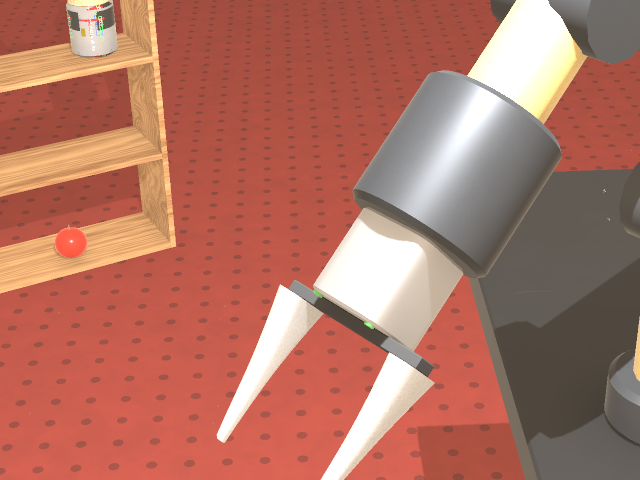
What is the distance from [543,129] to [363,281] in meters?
0.104

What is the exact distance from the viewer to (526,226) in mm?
1000

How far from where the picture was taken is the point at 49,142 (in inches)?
112.01

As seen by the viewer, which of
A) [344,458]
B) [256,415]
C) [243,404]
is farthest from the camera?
[256,415]

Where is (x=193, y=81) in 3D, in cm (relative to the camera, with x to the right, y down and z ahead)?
(-33.5, -42.0, 317.1)

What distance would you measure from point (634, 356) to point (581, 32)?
0.982 ft

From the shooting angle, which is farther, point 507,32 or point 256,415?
point 256,415

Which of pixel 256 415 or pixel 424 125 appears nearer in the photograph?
pixel 424 125

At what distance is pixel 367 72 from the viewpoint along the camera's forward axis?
3199mm

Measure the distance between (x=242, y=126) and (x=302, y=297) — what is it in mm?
2360

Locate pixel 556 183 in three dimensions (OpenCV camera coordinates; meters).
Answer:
(0.211, -0.050, 1.070)

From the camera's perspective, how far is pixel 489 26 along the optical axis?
3.502m

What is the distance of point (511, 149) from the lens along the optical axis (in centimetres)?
52.4

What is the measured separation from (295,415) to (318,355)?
0.557 ft

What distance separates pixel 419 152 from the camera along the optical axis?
0.527 metres

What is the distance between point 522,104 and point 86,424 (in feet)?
4.797

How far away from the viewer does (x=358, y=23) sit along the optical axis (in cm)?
355.4

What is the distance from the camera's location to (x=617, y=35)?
0.549 meters

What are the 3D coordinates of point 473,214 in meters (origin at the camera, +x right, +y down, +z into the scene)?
(0.067, -0.011, 0.522)

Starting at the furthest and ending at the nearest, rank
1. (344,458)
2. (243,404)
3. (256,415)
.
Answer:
(256,415) → (243,404) → (344,458)

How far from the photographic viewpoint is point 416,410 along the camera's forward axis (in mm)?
1895

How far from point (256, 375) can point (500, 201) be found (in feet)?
0.462

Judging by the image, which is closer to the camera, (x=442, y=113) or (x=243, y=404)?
(x=442, y=113)
